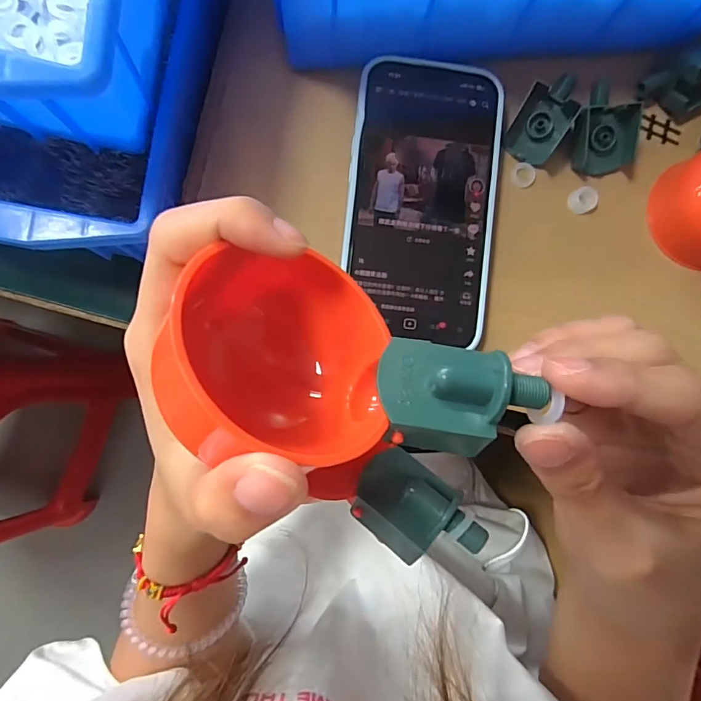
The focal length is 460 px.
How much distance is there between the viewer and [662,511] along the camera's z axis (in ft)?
0.445

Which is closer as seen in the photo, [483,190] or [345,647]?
[483,190]

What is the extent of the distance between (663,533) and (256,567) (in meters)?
0.300

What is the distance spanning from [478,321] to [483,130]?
0.325ft

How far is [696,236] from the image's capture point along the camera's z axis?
238mm

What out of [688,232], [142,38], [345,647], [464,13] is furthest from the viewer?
[345,647]

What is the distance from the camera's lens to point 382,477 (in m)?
0.160

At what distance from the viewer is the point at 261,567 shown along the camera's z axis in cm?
35.7

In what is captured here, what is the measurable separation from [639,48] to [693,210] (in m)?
0.095

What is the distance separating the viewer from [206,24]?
234 mm

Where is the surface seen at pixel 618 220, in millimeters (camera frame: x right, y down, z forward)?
(148, -72, 252)

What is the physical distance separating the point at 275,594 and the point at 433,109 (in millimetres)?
339

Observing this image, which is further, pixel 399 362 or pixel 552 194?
pixel 552 194

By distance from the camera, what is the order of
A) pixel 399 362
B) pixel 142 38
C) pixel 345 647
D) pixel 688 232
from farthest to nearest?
pixel 345 647 → pixel 688 232 → pixel 142 38 → pixel 399 362

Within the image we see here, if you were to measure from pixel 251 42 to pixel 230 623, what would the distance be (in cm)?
31.2

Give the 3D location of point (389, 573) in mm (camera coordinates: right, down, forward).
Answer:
(27, 156, 320)

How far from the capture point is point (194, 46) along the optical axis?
22.6cm

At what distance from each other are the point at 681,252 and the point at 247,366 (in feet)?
0.806

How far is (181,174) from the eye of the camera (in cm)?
23.7

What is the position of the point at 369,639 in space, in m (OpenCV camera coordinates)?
(0.012, 0.181, 0.288)

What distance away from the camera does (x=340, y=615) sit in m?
0.293

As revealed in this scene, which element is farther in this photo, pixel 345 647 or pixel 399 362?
pixel 345 647

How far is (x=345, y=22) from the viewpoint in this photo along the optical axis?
0.686ft
